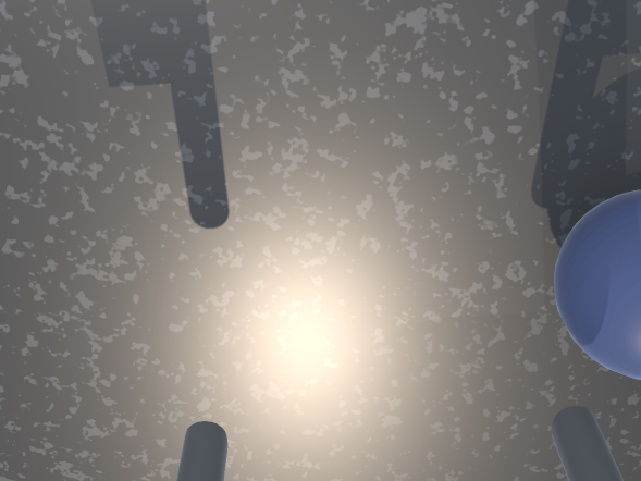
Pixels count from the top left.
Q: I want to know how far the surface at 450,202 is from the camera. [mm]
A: About 191 millimetres.
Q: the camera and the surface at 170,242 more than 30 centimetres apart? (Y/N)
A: N.
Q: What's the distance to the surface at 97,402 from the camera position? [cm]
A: About 21.5 centimetres.
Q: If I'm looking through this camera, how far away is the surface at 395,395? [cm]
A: About 21.7 centimetres.
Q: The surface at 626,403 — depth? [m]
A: About 0.220 metres.
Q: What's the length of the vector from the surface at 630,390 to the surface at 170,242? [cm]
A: About 12.1 centimetres.
